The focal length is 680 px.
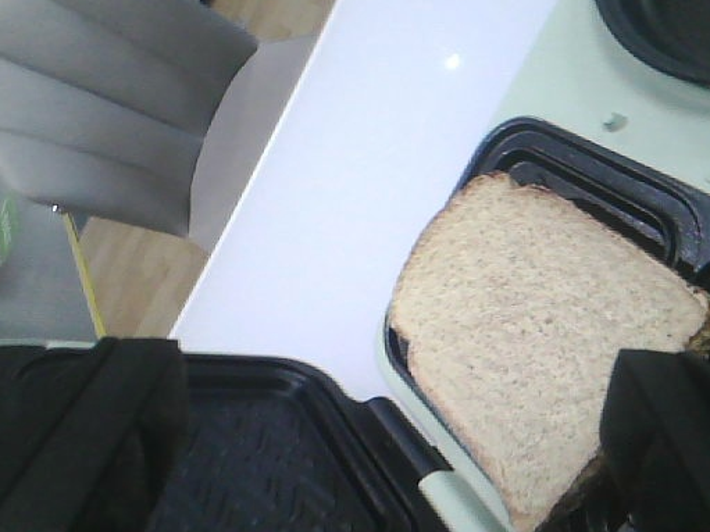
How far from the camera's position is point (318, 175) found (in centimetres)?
53.2

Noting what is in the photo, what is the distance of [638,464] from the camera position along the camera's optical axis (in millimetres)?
93

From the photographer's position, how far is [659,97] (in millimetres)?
253

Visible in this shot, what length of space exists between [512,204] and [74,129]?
122.5cm

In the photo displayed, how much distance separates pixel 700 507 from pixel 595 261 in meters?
0.178

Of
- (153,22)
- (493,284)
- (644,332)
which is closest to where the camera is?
(644,332)

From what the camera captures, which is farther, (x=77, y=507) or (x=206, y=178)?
(x=206, y=178)

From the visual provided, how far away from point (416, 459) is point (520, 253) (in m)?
0.096

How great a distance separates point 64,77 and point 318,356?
108.8 cm

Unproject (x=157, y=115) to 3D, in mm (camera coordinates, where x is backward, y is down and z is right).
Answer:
(-1415, -309, -404)

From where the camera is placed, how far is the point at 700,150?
0.774ft

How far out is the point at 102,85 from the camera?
1348 mm

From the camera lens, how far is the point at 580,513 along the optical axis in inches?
9.35

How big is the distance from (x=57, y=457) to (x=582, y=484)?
192 millimetres

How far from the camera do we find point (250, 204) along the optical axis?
23.64 inches

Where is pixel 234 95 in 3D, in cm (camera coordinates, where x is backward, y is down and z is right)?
(-140.6, -35.2, -24.8)

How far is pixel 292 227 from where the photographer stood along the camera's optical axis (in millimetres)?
541

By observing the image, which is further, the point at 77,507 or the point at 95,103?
the point at 95,103

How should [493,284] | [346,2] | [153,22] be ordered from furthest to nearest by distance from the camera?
[153,22] > [346,2] > [493,284]

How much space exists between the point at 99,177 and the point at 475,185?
115.1cm

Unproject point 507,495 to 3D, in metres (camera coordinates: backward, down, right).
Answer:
(-0.246, 0.082, 0.055)

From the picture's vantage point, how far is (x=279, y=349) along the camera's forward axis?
1.661ft

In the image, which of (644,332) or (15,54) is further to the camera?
(15,54)
